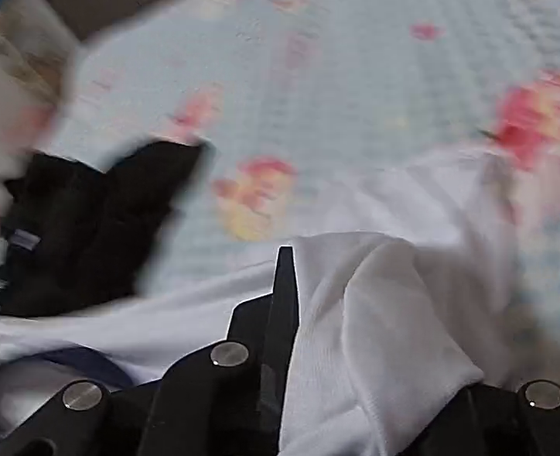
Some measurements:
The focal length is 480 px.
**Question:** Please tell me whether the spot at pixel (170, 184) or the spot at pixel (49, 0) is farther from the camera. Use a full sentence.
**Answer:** Of the spot at pixel (170, 184) and the spot at pixel (49, 0), the more distant from the viewpoint is the spot at pixel (49, 0).

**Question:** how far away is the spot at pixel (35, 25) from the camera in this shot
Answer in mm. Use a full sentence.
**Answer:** The depth of the spot at pixel (35, 25) is 2590 mm.

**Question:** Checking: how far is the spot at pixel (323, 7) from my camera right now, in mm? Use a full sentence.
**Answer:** The range from the camera to the spot at pixel (323, 7) is 818 mm.

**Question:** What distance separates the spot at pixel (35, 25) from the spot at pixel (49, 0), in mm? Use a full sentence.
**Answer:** Going straight from the spot at pixel (35, 25) to the spot at pixel (49, 0) covers 220 mm.

